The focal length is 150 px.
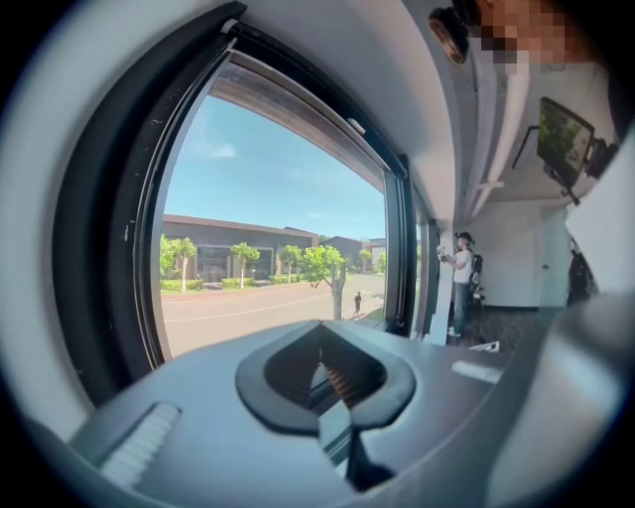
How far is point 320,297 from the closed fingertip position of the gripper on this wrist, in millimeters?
336

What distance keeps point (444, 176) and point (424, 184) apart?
0.16 meters

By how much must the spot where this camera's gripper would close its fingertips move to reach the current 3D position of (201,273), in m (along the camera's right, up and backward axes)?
(-0.220, 0.011, -0.127)

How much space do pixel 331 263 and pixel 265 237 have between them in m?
0.22

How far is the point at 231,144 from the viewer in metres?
0.25

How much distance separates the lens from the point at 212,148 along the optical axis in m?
0.23

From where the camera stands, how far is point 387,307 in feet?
2.07

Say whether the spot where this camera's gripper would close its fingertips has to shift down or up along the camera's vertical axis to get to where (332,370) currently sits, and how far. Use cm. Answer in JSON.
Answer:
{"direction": "down", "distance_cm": 3.1}

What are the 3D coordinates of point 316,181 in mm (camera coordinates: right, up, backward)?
(-2, 202, -413)

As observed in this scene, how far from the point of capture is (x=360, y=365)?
6.7 cm

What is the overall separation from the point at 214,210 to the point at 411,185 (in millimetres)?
778

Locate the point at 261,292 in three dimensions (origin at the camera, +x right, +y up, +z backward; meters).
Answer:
(-0.124, -0.093, -0.319)

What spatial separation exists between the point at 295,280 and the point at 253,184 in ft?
0.82

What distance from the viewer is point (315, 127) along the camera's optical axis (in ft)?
1.25

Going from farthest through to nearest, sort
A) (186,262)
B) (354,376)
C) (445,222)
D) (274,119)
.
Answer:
(445,222) → (274,119) → (186,262) → (354,376)

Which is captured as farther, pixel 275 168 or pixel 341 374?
pixel 275 168

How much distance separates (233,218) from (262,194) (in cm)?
8.5

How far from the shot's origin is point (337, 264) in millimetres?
481

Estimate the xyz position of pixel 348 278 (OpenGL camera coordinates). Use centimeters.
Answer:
(11.2, -9.7, -51.6)

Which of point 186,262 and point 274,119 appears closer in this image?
point 186,262

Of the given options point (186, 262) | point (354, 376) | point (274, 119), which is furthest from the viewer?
point (274, 119)

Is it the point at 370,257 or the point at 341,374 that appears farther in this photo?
the point at 370,257

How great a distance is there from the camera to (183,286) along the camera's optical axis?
0.703 ft

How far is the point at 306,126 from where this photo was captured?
363 mm

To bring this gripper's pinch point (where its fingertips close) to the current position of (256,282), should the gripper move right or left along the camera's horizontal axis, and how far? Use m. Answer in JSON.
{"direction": "left", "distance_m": 0.140}

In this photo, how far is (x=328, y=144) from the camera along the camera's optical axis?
42.9 cm

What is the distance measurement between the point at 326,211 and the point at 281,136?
0.24 meters
